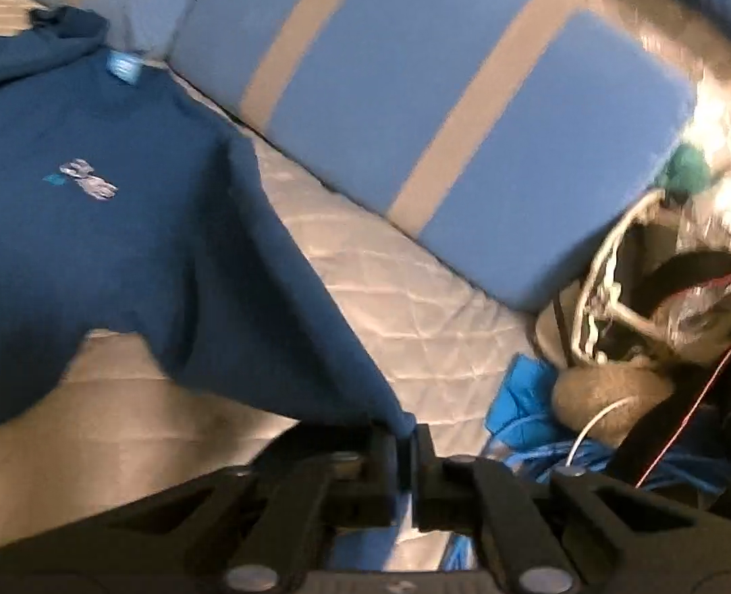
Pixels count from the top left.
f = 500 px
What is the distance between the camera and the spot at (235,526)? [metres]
Estimated at 0.074 m.
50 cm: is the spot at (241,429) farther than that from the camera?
Nope.
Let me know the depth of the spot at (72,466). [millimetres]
Close to 239 mm.
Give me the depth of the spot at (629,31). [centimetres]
Around 41.2 cm.
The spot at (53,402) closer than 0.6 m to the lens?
Yep.
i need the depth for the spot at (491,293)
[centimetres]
51.6 cm.
